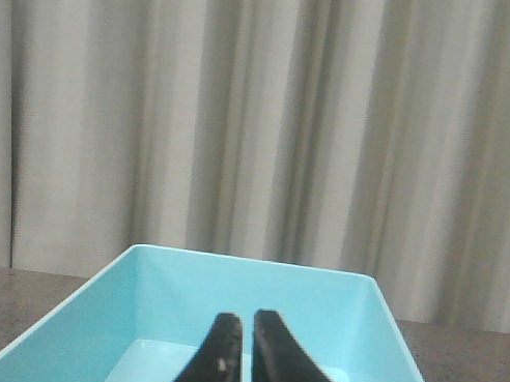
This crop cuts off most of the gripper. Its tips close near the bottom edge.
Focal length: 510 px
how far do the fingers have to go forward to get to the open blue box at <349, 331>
33.2 cm
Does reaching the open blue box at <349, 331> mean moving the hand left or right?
right
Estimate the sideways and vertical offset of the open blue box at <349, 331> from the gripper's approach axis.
10.5 cm to the right, 19.7 cm down
